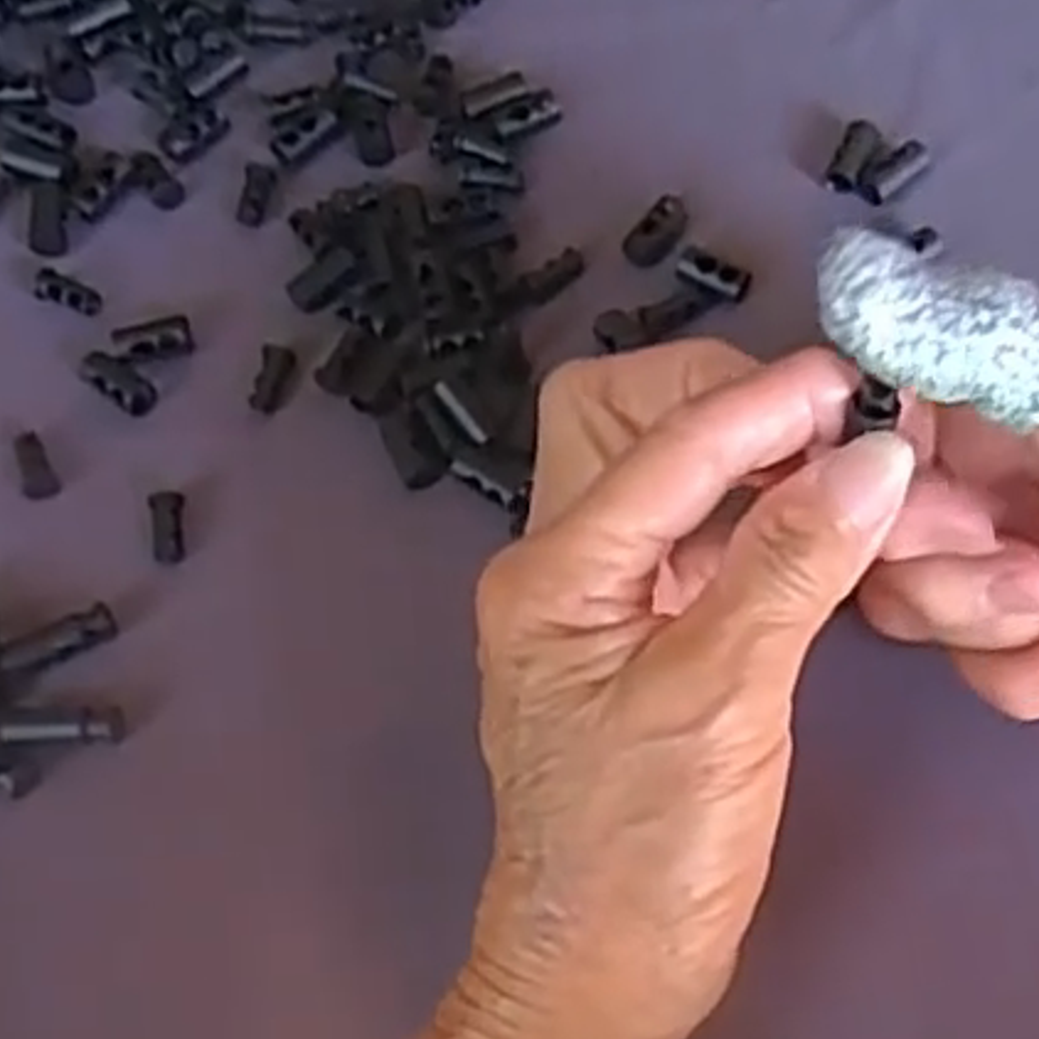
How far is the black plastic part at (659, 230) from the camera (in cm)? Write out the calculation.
Opposite edges: (683, 200), (630, 262)
Real span ≈ 2.1 cm
Span in pixels = √((683 − 630)² + (262 − 200)²) = 82 px
Focal length ≈ 1470 px
Depth = focal length × real span / span in pixels = 1470 × 2.1 / 82 = 37.6 cm
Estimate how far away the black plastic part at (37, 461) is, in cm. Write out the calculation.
Opposite edges: (19, 433), (48, 498)
Real span ≈ 1.7 cm
Span in pixels = √((48 − 19)² + (498 − 433)²) = 71 px
Depth = focal length × real span / span in pixels = 1470 × 1.7 / 71 = 35.2 cm
